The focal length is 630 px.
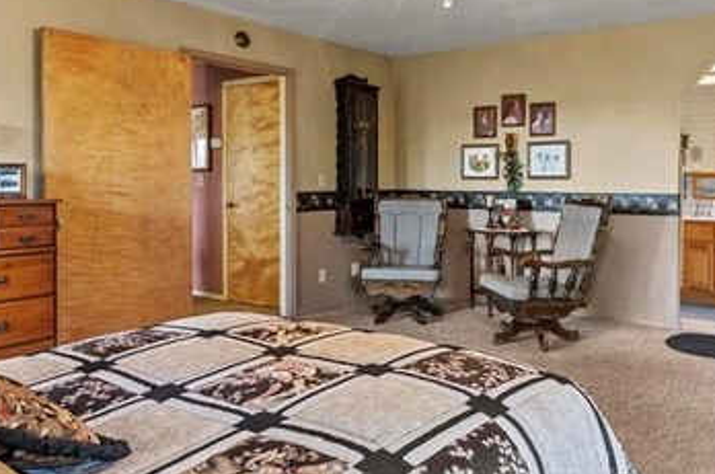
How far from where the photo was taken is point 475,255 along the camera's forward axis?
5.83 m

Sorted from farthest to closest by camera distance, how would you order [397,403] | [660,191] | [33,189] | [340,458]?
[660,191]
[33,189]
[397,403]
[340,458]

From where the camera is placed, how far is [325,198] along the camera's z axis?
5.73 metres

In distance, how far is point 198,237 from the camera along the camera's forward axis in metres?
6.65

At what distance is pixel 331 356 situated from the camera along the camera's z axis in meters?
1.84

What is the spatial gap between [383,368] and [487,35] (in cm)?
426

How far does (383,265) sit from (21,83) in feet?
9.46

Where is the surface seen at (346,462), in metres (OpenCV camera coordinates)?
(-0.01, 0.40, 1.20)

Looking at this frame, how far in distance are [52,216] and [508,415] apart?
3029 mm

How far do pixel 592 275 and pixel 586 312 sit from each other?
0.42 meters

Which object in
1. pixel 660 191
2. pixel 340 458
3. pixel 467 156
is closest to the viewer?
pixel 340 458

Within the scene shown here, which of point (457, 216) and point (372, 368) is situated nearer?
point (372, 368)

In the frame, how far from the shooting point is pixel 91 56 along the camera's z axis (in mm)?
4048

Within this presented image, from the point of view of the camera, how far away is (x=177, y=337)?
2.14m

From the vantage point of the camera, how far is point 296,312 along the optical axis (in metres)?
5.54

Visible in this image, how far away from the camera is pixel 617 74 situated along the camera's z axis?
4846 millimetres

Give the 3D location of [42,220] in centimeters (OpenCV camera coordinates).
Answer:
(-161, -11, 366)

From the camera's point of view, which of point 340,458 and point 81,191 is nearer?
point 340,458

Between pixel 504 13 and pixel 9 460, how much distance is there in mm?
4183

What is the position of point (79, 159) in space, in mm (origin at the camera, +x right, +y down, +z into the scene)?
(-1600, -481, 4037)

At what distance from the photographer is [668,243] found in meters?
4.67

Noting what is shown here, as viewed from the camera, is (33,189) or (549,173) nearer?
(33,189)

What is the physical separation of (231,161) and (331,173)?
1.06 meters
